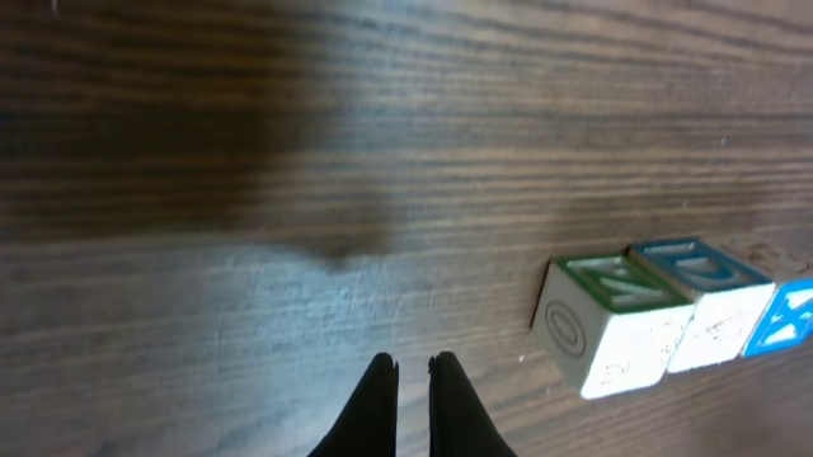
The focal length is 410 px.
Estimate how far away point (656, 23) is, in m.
0.106
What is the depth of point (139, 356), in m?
0.105
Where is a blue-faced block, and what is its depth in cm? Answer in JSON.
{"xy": [729, 290], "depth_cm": 11.9}
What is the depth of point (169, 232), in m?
0.094
